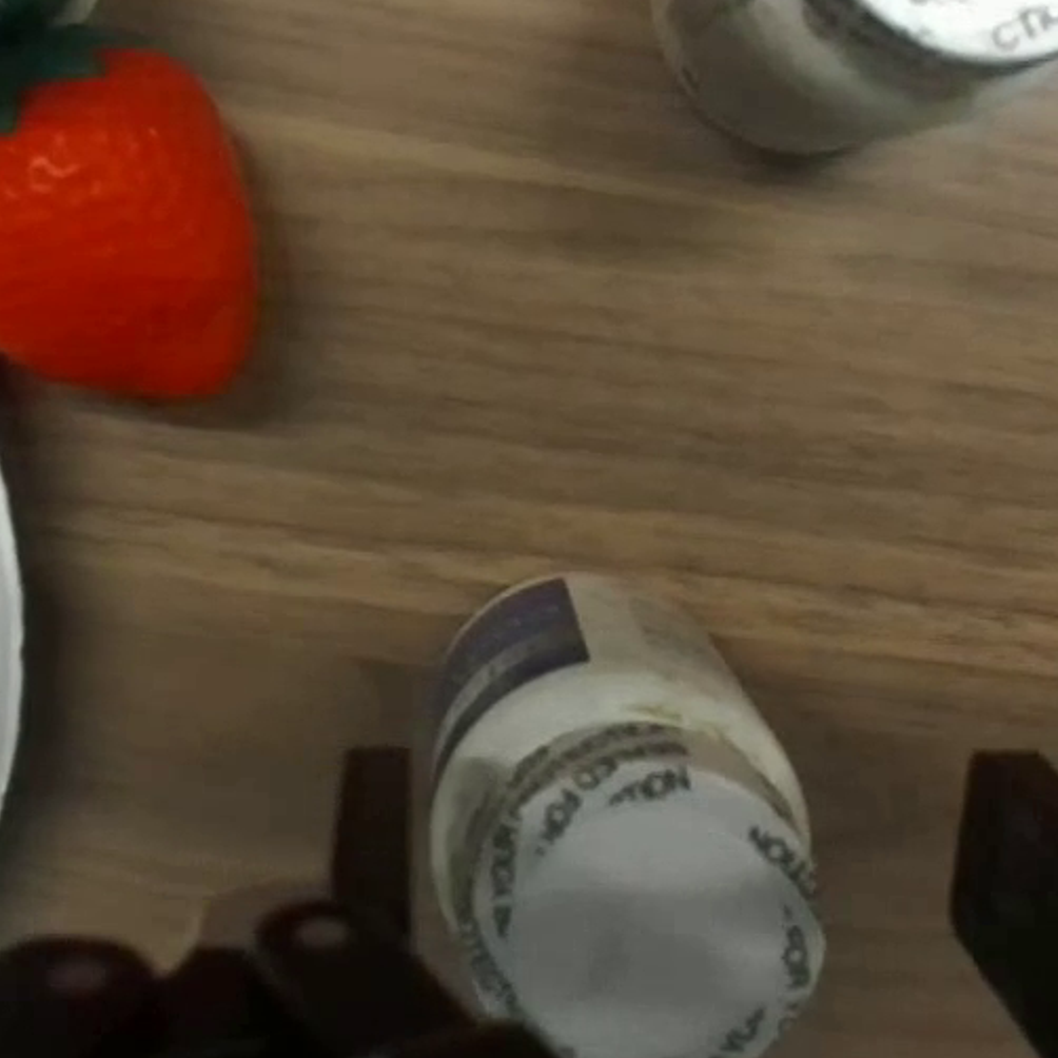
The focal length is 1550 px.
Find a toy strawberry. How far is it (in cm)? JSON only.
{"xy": [81, 220], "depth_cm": 19.1}
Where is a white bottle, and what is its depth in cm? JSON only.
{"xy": [616, 827], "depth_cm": 16.4}
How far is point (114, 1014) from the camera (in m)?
0.11
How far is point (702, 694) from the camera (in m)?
0.18
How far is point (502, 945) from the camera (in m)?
0.17
